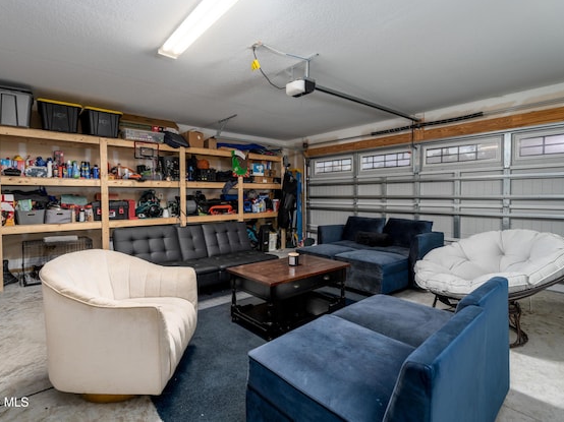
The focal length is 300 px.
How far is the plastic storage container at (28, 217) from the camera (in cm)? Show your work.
Opposite edges: (15, 217), (44, 216)
Real size ~ 38.8 cm
Size in pixels = sqrt((44 - 15)**2 + (217 - 216)**2) = 29 px
Distance from the camera = focal length * real size / size in pixels = 300 * 38.8 / 29 = 401.4 cm
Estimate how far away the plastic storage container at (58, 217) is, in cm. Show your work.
Opposite edges: (45, 216), (72, 216)
Real size ~ 36.9 cm
Size in pixels = 72 - 45 = 27 px
Distance from the camera = focal length * real size / size in pixels = 300 * 36.9 / 27 = 410.0 cm
